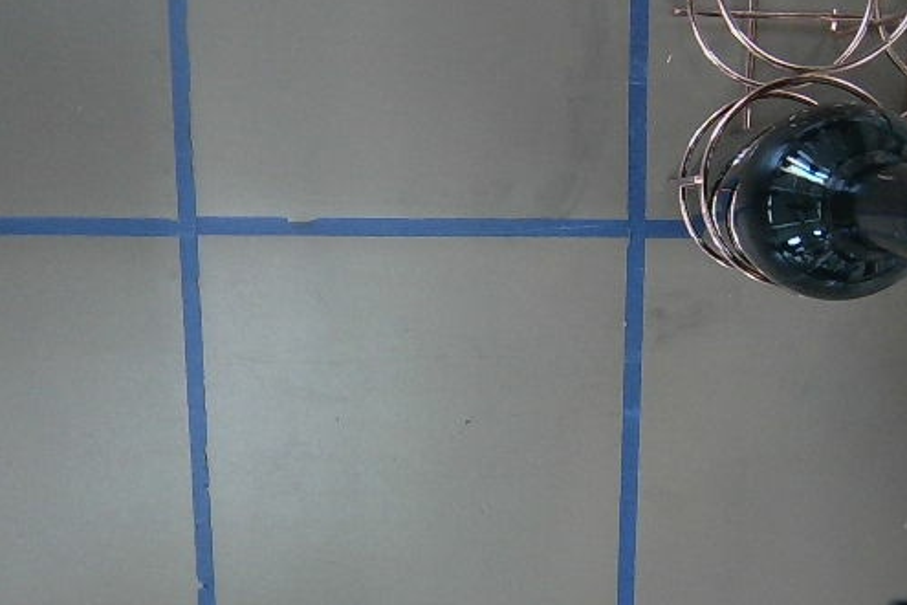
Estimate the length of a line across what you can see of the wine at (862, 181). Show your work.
Physical size ≈ 6.4 cm
Edges: (842, 106), (890, 283)
Size in the image = √((890 − 842)² + (283 − 106)²) = 183 px
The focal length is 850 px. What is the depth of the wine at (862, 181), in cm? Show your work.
Distance = focal length × physical size ÷ size in the image = 850 × 6.4 ÷ 183 = 29.7 cm
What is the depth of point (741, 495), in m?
0.485
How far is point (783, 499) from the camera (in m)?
0.485
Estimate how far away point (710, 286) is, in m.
0.466
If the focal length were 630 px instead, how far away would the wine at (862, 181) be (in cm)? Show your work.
Distance = focal length × physical size ÷ size in the image = 630 × 6.4 ÷ 183 = 22.0 cm
